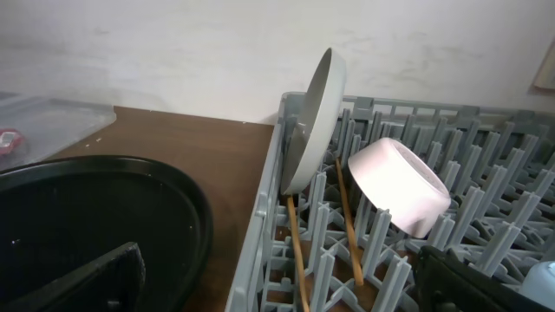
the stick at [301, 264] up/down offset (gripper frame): 13.8 centimetres down
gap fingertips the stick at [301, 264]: 19.1 centimetres
